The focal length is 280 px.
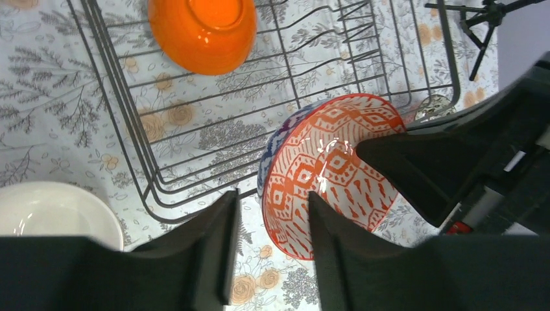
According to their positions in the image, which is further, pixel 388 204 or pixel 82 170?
pixel 82 170

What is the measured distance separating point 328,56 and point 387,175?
0.268 metres

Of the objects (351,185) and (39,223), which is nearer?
(351,185)

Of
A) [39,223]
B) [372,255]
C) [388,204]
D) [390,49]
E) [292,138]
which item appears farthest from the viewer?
[390,49]

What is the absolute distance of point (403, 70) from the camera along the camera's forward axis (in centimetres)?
48.5

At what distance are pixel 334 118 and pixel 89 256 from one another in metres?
0.173

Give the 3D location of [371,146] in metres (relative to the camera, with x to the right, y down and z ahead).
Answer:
(0.069, -0.009, 0.202)

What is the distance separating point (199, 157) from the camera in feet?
1.062

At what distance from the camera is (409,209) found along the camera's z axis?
0.503 metres

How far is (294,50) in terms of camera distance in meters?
0.358

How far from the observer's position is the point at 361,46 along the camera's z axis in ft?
1.447

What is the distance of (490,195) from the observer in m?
0.139

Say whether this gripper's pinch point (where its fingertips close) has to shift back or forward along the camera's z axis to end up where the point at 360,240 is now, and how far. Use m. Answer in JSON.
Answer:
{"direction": "back", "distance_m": 0.067}

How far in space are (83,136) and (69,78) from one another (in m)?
0.059

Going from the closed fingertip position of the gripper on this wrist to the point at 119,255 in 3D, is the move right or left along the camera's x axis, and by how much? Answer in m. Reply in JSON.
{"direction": "left", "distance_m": 0.022}

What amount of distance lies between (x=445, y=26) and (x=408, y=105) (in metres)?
0.153

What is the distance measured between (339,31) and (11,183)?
1.440ft

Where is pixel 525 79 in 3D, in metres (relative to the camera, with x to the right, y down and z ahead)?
(0.105, -0.034, 0.117)

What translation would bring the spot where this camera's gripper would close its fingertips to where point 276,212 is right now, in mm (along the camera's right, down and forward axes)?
(2, 18, 41)

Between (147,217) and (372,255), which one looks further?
(147,217)

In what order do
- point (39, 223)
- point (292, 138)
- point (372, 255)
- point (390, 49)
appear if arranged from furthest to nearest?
point (390, 49), point (39, 223), point (292, 138), point (372, 255)

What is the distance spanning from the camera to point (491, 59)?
0.602 meters

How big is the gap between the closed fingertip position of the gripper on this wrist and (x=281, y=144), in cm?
3.3

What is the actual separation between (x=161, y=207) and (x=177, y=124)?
0.321ft

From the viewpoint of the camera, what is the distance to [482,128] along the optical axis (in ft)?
0.458

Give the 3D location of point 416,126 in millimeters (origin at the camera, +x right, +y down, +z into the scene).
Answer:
(95, -22, 190)

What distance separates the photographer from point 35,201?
0.875ft
